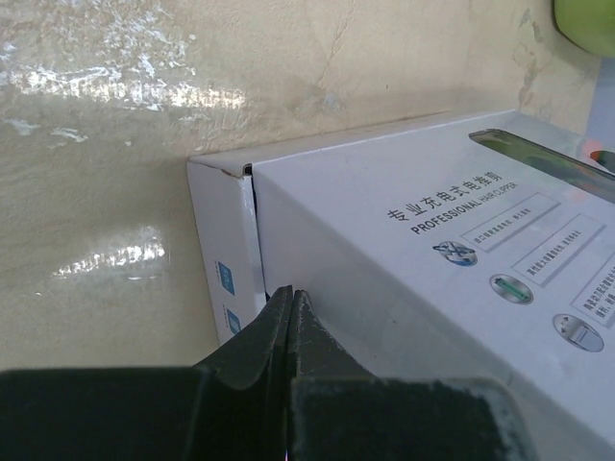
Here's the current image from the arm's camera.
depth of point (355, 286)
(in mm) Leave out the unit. 127
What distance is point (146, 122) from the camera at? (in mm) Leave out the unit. 182
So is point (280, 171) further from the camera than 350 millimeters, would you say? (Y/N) N
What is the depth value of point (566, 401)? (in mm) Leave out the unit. 87
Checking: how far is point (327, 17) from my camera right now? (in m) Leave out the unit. 0.236
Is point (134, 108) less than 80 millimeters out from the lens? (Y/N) N
